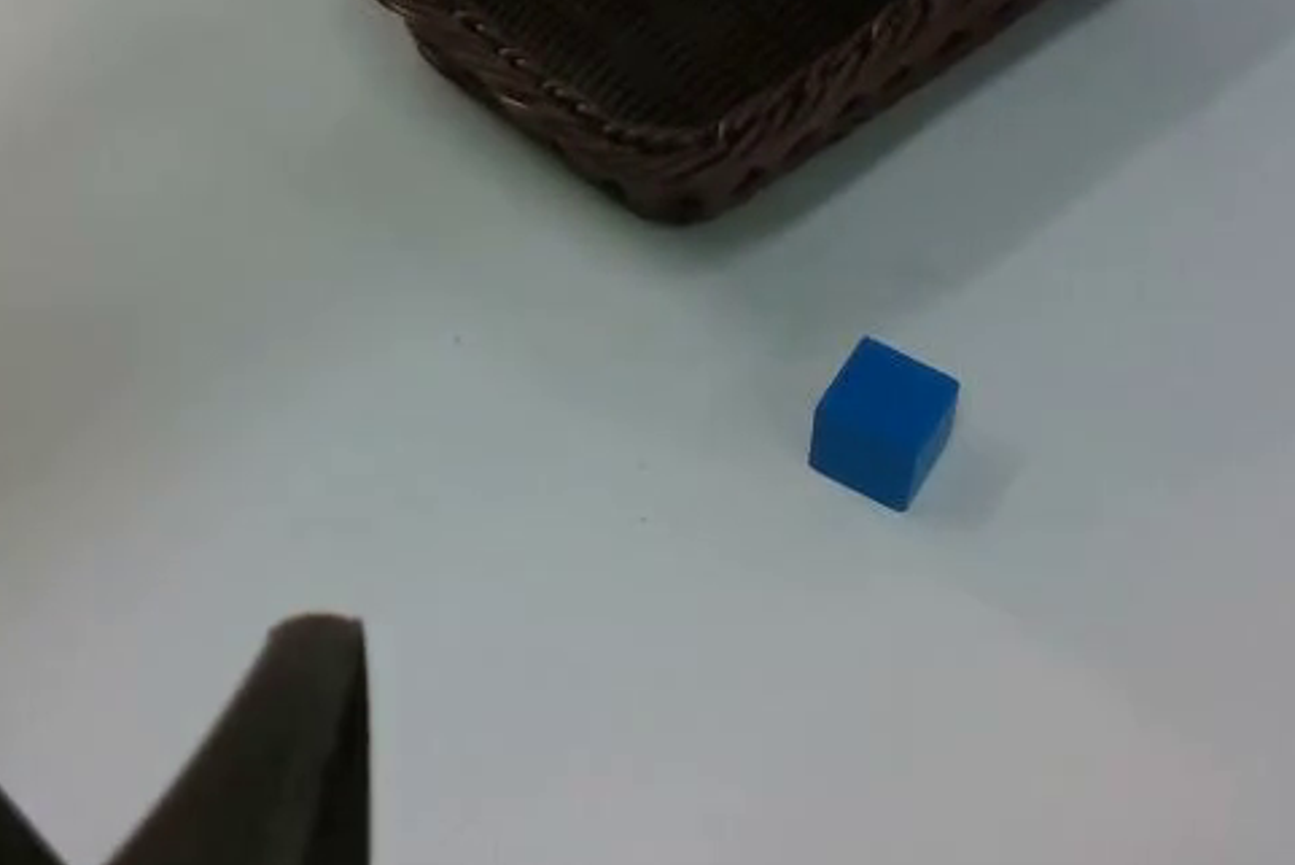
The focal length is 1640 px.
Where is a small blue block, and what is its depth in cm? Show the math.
Position in the image: (884, 421)
Edges: (849, 489), (914, 359)
Size in the image = √((914 − 849)² + (489 − 359)²) = 145 px
Real size ≈ 4.0 cm
Depth = focal length × real size ÷ size in the image = 1640 × 4.0 ÷ 145 = 45.2 cm
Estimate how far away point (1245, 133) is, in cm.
52.3
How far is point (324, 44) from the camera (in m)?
0.591
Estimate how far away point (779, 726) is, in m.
0.408
